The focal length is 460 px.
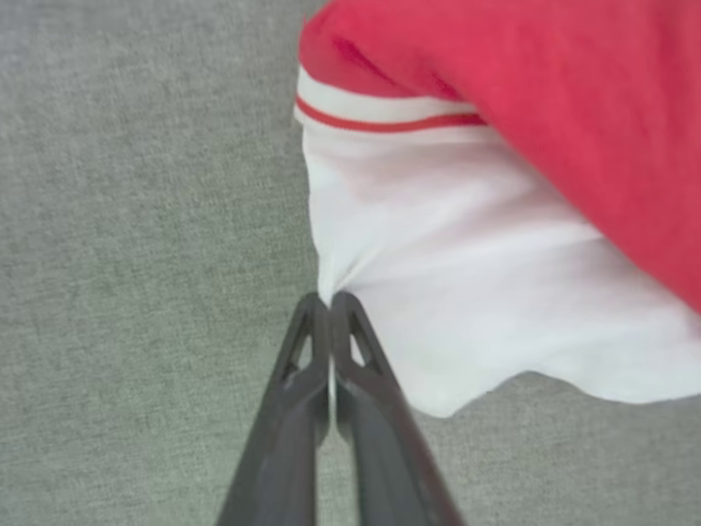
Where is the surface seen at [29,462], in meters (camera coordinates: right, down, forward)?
(-0.095, 0.059, 0.134)

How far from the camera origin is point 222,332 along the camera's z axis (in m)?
0.13

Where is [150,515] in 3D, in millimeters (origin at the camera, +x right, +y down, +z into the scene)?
(-61, 76, 140)

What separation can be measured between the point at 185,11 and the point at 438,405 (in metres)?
0.12

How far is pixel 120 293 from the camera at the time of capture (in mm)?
126

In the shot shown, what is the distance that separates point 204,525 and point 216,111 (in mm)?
123

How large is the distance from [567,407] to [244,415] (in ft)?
0.32

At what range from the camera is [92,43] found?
115 millimetres

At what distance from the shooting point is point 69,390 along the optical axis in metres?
0.13

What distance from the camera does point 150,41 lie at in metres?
0.12

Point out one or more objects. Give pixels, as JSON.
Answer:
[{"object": "garment", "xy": [487, 286]}]

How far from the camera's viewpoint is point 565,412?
144 mm

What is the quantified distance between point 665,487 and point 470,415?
0.07m

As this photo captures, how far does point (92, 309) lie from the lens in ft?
0.41

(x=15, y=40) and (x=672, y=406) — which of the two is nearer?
(x=15, y=40)

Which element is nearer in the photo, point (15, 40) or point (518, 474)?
point (15, 40)

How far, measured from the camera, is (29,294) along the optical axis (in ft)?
0.41
